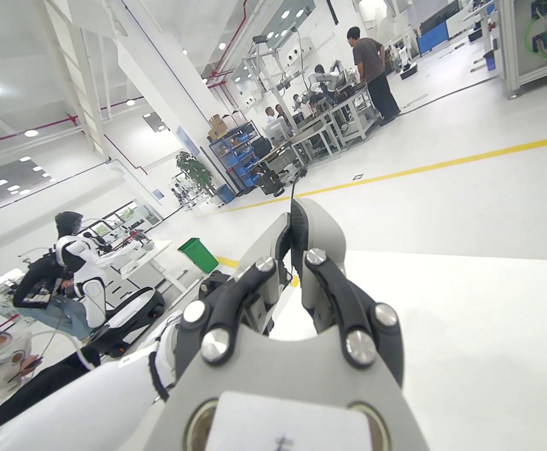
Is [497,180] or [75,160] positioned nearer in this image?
[497,180]

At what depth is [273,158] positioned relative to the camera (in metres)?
4.265

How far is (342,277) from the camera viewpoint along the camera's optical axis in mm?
81

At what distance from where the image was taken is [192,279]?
8.498 feet

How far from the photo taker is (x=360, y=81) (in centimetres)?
360.5

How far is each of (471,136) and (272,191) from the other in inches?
118.79

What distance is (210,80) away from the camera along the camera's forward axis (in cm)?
662.8

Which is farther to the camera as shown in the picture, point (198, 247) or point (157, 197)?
point (157, 197)

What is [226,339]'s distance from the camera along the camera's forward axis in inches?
2.40

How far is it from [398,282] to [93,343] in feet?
9.410

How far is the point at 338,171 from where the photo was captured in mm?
3085

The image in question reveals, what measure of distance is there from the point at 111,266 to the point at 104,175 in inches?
233.62

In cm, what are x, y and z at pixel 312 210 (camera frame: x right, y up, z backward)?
(1.3, 0.0, -11.1)

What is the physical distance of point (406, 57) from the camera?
5189 millimetres

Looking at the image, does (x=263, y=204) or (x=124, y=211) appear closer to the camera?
(x=263, y=204)

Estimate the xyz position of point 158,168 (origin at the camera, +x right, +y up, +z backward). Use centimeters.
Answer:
(-459.4, 146.9, -662.9)

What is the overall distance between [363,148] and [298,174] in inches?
51.63
